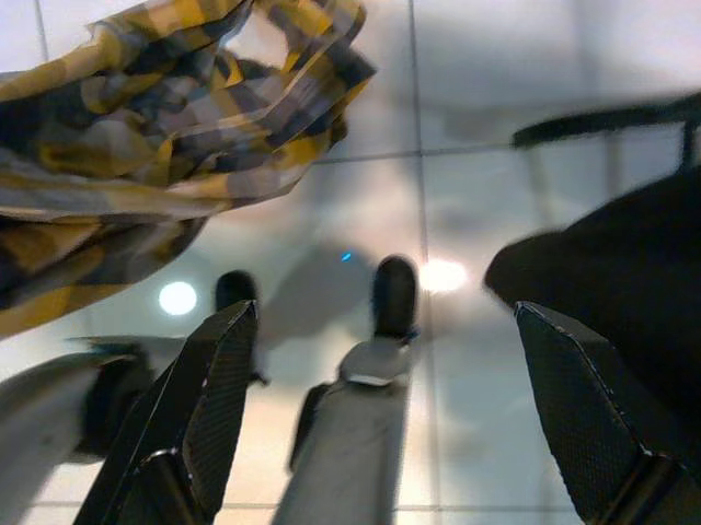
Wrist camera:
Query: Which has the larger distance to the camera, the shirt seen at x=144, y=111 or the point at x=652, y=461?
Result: The shirt seen at x=144, y=111.
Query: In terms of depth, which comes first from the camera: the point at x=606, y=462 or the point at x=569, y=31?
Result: The point at x=606, y=462.
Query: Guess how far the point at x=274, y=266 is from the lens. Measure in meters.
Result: Roughly 0.687 m.
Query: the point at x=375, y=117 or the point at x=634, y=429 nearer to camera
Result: The point at x=634, y=429.
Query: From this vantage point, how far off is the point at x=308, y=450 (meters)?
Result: Roughly 0.260 m.
